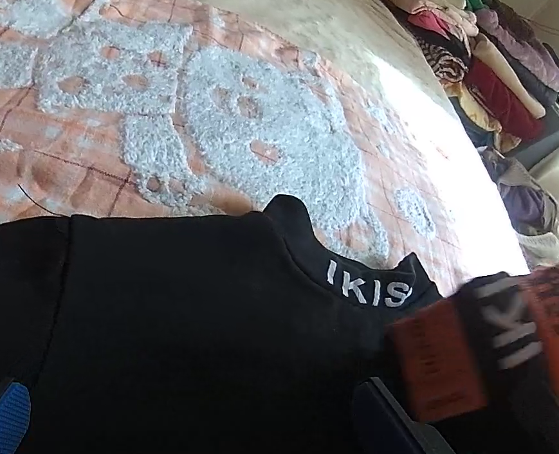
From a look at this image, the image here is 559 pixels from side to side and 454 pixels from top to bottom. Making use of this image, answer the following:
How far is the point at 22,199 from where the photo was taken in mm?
160

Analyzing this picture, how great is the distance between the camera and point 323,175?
33.1 centimetres

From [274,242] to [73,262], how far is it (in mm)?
106

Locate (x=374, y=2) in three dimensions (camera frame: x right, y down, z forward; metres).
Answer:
(0.388, -0.815, 1.259)

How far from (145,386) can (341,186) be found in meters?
0.246

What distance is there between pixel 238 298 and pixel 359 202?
188 millimetres

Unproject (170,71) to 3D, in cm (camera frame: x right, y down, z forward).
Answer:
(-8.0, -12.6, 29.2)

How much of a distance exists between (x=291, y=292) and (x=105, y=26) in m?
0.261

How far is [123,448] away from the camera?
119 millimetres

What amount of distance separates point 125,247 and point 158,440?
8.3cm

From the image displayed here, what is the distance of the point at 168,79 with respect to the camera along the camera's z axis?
0.282 meters

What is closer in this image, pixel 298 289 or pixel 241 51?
pixel 298 289

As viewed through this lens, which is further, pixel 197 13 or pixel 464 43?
pixel 464 43

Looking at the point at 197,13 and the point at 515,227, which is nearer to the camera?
the point at 197,13

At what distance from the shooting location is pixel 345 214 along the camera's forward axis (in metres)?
0.317

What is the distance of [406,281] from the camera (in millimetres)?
276

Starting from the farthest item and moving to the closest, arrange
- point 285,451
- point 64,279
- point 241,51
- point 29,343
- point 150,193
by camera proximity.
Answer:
point 241,51
point 150,193
point 285,451
point 64,279
point 29,343

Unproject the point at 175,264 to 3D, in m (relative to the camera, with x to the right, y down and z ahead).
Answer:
(-0.047, 0.017, 0.174)

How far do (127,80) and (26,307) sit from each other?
0.627 feet

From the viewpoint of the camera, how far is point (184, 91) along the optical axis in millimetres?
284

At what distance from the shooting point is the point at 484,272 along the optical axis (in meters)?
0.456

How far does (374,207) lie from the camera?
0.355 meters

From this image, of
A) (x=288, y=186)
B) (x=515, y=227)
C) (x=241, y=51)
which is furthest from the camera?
(x=515, y=227)
